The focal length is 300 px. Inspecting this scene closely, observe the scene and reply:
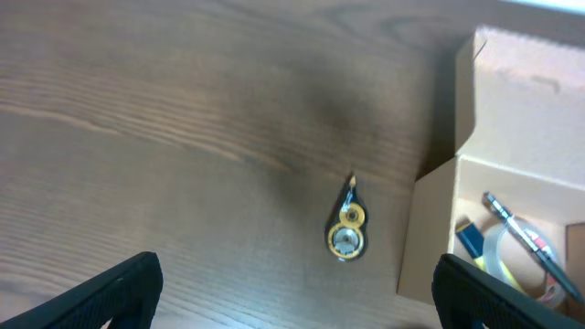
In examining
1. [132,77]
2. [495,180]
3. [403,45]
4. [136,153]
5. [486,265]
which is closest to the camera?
[495,180]

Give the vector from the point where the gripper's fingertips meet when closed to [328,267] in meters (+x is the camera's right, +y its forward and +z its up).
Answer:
(0.038, 0.235, -0.080)

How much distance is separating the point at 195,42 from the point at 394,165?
0.32 metres

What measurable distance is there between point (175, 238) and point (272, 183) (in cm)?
12.7

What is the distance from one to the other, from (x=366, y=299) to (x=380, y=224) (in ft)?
0.28

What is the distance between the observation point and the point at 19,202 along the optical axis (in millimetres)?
340

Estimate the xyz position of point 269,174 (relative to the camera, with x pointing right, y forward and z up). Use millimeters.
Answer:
(-31, 361, -11)

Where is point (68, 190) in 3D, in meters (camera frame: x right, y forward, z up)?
(-0.267, 0.346, -0.030)

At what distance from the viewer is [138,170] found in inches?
14.03

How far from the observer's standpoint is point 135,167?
0.36 m

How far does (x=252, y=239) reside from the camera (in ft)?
1.10

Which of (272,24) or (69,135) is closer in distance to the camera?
(69,135)

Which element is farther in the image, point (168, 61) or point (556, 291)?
point (168, 61)

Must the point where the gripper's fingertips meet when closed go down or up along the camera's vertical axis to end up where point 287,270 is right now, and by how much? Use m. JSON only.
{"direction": "down", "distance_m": 0.083}

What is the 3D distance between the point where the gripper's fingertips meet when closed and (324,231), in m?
0.25

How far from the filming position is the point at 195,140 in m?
0.37

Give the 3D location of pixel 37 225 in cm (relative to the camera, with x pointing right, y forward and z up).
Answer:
(-29.2, 33.3, -6.9)

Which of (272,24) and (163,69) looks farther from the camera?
(272,24)

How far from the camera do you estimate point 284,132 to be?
0.38 meters

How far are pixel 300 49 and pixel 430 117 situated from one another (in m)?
0.20

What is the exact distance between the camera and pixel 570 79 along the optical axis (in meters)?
0.31

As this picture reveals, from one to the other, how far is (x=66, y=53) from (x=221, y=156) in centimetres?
26.9

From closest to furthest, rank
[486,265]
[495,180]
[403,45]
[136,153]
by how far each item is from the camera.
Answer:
[495,180] < [486,265] < [136,153] < [403,45]

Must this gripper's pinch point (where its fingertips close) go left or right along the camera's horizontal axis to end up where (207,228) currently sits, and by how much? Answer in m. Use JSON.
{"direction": "left", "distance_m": 0.099}

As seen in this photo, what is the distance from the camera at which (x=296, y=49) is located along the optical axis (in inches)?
16.45

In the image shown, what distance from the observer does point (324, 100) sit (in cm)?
39.5

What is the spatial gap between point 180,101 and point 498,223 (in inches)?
16.38
